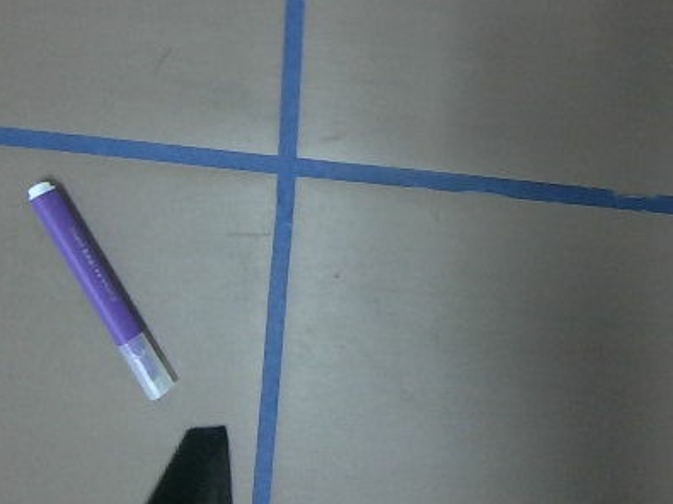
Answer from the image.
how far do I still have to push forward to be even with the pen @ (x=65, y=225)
Looks like 26.7 cm.

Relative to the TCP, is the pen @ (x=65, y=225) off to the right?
no

